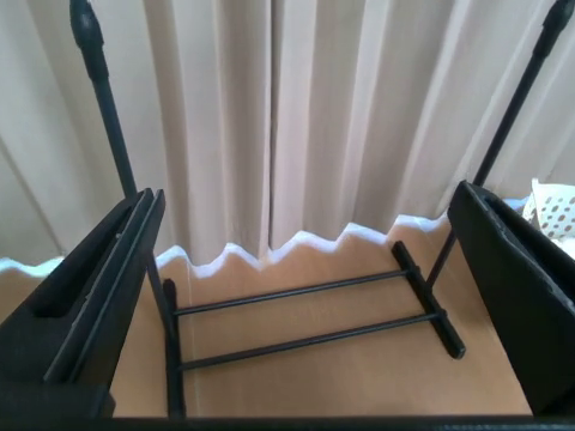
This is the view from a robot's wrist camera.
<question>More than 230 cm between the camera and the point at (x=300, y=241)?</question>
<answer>No</answer>
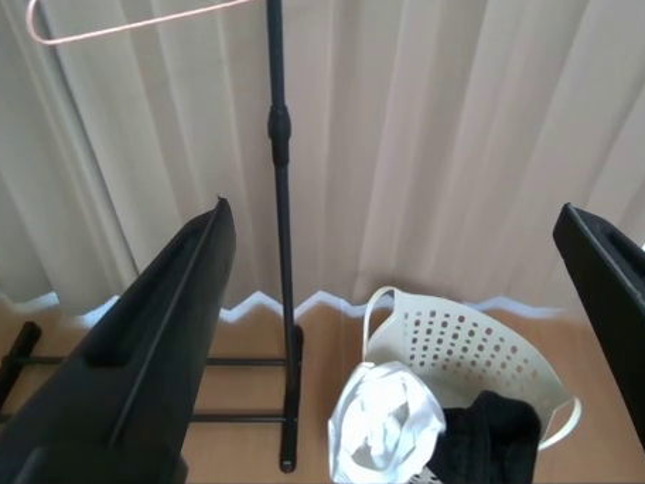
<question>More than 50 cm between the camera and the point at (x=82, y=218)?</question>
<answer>Yes</answer>
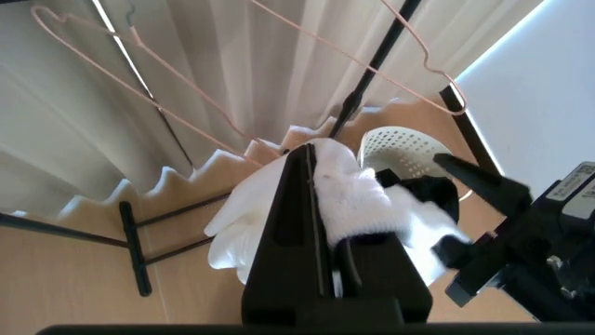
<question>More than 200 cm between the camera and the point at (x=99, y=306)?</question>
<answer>No</answer>
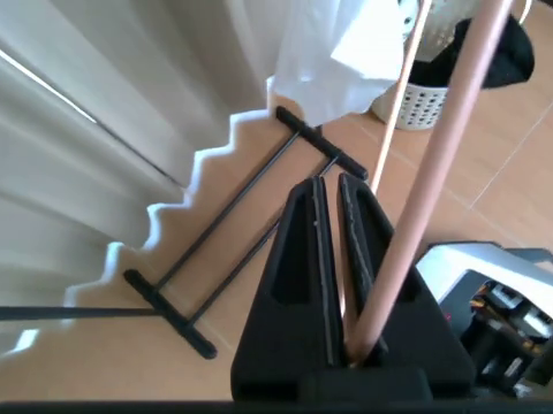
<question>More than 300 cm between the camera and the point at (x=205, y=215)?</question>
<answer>No</answer>
